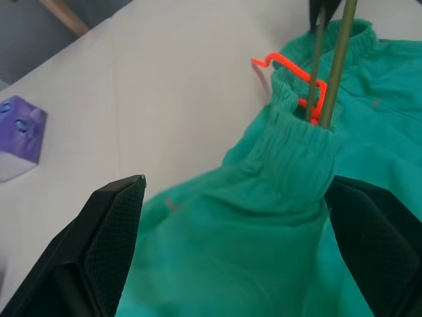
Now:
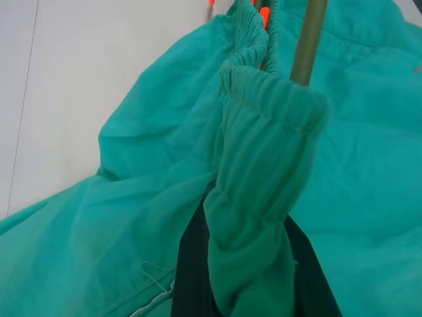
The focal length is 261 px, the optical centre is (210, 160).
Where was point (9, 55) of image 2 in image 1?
[104, 161]
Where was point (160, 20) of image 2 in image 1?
[219, 108]
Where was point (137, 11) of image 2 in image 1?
[197, 103]
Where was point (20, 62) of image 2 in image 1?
[113, 165]
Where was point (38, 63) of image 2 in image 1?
[127, 164]
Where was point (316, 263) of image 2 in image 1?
on the gripper
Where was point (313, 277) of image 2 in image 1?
on the gripper
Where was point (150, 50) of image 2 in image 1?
[216, 138]
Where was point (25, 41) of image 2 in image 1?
[114, 147]
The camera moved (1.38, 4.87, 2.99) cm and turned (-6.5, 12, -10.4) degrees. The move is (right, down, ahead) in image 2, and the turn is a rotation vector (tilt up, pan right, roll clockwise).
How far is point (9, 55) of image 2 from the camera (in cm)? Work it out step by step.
Match in image 1: (104, 161)
Lens distortion: small
Corrected for the turn = (104, 161) rotated by (6.5, -12, 10.4) degrees = (37, 103)
Parallax in y = 103 - 55 = 48 px
Pixels from centre = 103 - 160 = -57 px
Depth = (focal length × move down - pixels from centre × move ahead) / parallax = (261 × 4.87 - (-57) × 2.99) / 48 = (1271.07 - (-170.43)) / 48 = 1441.5 / 48 = 30.0 cm
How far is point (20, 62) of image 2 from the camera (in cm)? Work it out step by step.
Match in image 1: (113, 165)
Lens distortion: too large to triangulate
Depth ≈ 28.7 cm
